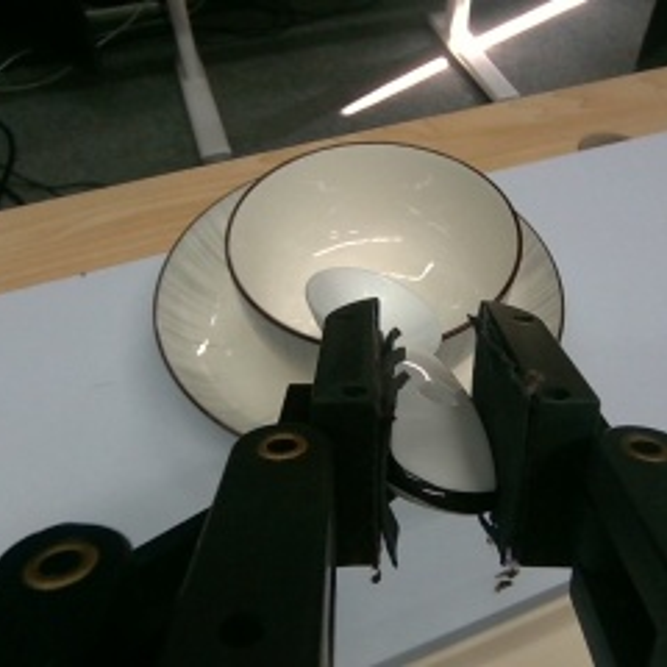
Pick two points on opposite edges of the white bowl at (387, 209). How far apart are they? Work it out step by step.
True span ≈ 11.3 cm
Edges: (226, 247), (520, 235)
Apparent span = √((520 − 226)² + (247 − 235)²) = 294 px
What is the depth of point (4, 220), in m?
0.371
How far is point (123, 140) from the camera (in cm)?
146.7
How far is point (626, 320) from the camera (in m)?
0.300
